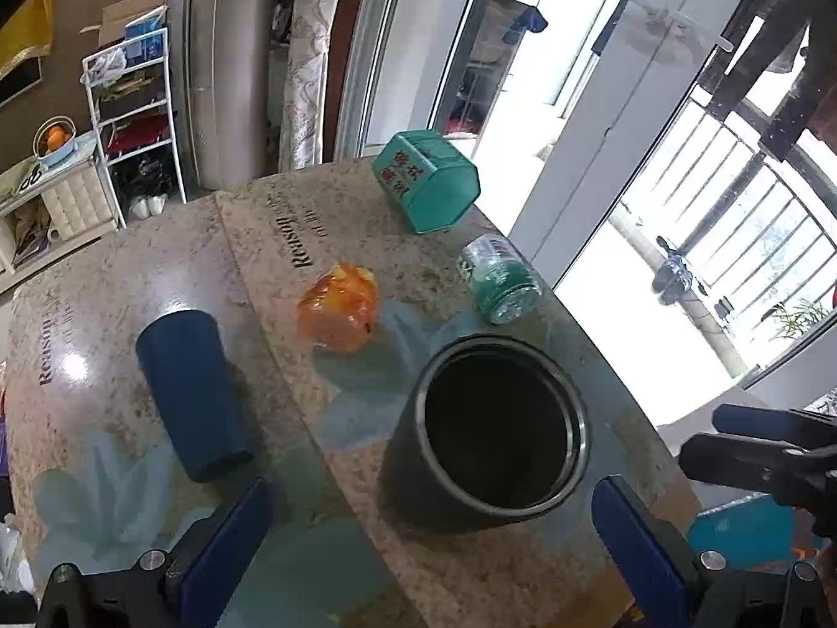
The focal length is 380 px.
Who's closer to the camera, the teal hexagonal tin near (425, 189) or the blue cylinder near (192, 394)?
The blue cylinder, I think.
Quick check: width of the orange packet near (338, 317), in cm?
About 6.3 cm, judging by the image.
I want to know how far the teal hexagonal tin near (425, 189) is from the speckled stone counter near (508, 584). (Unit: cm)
Somewhere around 38.9 cm.
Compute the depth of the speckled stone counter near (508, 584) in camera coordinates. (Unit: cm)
It's roughly 27.5 cm from the lens.
